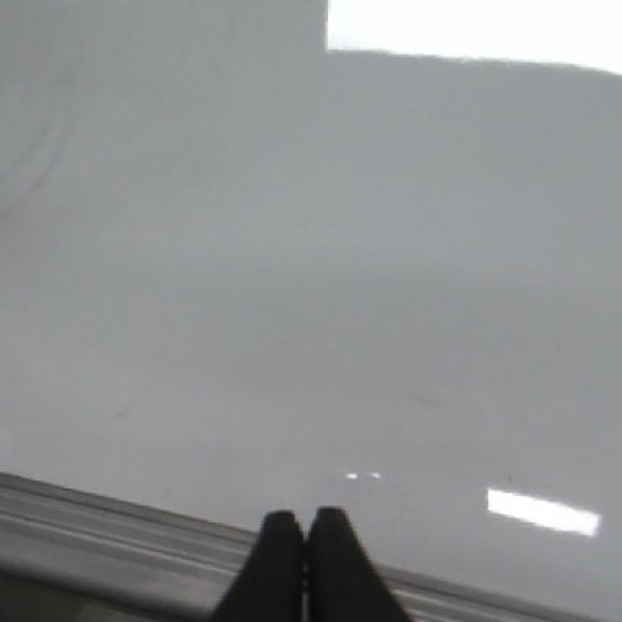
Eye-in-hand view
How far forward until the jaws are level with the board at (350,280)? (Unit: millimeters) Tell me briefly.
67 millimetres.
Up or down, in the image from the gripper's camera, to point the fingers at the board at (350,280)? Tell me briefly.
Up, in the image.
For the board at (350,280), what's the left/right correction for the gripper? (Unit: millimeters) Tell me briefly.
Probably 10 millimetres right.
